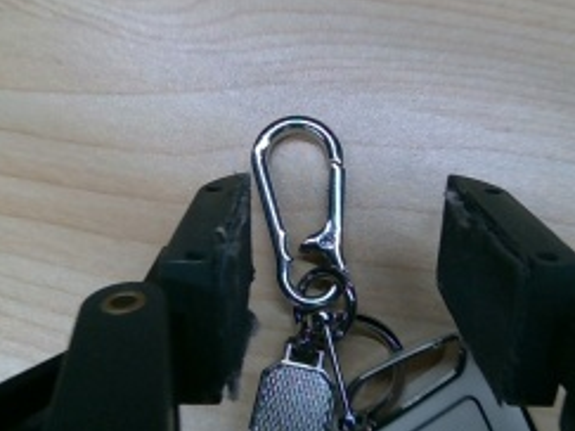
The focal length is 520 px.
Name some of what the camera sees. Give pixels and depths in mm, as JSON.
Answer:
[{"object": "tabletop", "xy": [514, 58], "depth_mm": 127}, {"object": "flat woven-metal tag", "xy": [289, 406], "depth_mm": 108}]

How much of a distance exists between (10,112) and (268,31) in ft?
0.23

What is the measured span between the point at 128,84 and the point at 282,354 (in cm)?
7.8

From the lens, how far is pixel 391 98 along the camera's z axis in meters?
0.13

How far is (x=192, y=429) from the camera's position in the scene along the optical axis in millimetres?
118

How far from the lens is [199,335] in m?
0.07

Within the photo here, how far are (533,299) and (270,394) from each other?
0.198ft

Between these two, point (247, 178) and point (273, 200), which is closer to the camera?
point (247, 178)

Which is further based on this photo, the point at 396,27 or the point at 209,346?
the point at 396,27

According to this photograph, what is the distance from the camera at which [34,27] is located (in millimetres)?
137

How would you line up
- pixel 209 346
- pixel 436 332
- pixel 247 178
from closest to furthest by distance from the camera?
pixel 209 346
pixel 247 178
pixel 436 332

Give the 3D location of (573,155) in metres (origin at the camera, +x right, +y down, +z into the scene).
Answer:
(0.070, -0.015, 0.122)

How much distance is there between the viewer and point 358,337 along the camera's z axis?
117mm

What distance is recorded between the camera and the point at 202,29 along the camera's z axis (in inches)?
5.27

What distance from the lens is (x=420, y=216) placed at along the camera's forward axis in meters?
0.12

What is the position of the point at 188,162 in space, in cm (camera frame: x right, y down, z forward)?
(-2.4, -1.3, 12.8)

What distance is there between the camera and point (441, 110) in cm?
12.6

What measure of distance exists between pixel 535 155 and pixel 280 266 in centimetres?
6.7
